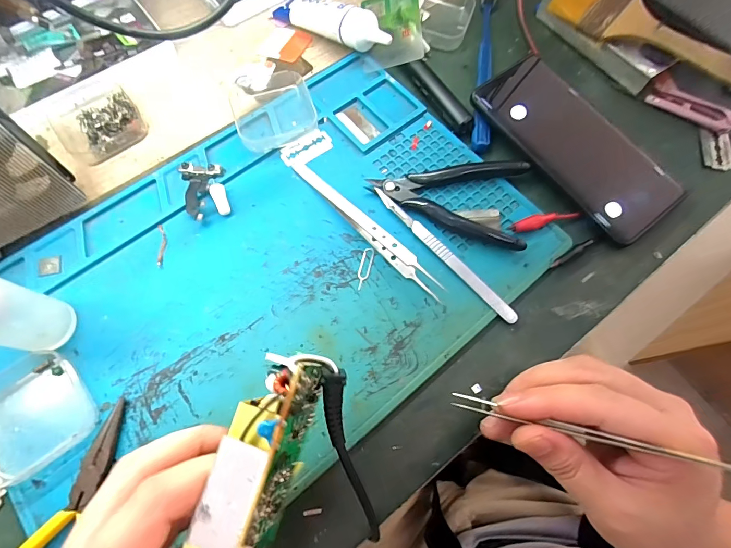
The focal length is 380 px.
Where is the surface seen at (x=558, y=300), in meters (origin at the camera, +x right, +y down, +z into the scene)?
(0.135, 0.019, 0.264)

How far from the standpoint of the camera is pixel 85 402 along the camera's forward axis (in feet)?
0.770

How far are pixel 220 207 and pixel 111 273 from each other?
8.9 centimetres

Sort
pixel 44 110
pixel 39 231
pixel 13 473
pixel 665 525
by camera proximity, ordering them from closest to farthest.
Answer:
1. pixel 665 525
2. pixel 13 473
3. pixel 39 231
4. pixel 44 110

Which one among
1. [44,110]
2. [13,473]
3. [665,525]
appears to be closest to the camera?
[665,525]

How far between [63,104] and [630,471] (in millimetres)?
461

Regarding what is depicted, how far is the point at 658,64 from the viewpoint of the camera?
1.023 feet

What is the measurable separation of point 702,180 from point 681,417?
8.46 inches

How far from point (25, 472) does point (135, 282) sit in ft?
0.408

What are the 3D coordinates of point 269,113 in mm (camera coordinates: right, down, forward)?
(-79, -133, 312)

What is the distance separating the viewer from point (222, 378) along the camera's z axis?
24.4cm

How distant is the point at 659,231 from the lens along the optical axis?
0.897 feet

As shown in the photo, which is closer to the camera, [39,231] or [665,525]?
[665,525]

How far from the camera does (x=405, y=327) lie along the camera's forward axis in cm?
25.5

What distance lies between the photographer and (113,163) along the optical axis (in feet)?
1.002

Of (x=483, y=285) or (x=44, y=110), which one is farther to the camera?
(x=44, y=110)

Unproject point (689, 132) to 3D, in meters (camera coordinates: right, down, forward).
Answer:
(0.268, -0.117, 0.313)

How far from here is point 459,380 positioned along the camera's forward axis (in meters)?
0.245

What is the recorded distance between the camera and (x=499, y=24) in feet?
1.178

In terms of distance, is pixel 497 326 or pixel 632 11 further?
pixel 632 11

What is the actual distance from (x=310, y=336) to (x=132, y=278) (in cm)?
13.5

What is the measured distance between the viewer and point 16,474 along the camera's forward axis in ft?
0.723

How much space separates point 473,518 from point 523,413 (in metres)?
0.269
